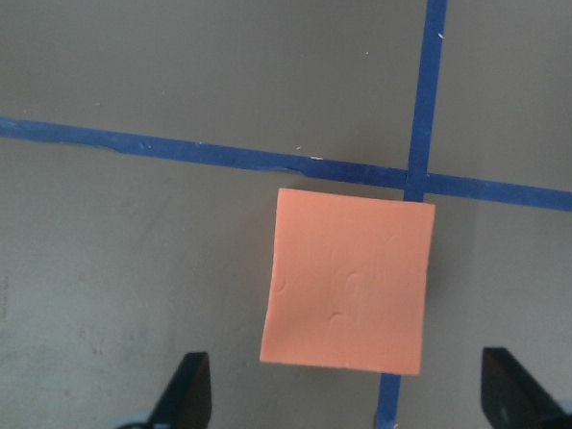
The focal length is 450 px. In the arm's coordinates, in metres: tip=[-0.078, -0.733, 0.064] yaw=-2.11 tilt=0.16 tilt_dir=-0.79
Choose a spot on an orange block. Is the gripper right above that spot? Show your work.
Orange block: pixel (348, 280)
Spot straight below the gripper: (342, 360)
Error right in the image ≈ 0.002 m
Error up in the image ≈ 0.029 m
Image right, in the arm's axes = (cos(yaw), sin(yaw)) = (cos(-2.11), sin(-2.11)) = (-0.513, -0.858)
Image up, in the arm's axes = (-sin(yaw), cos(yaw)) = (0.858, -0.513)
Move = error right × image right + error up × image up = 0.002 × (-0.513, -0.858) + 0.029 × (0.858, -0.513) = (0.024, -0.017) m
New position = tip + move = (-0.078, -0.733) + (0.024, -0.017) = (-0.054, -0.750) m
Distance to move = √(0.024² + (-0.017)²) = 0.029 m
Lined up (within 0.02 m)? 0.029 ≥ 0.02, so no
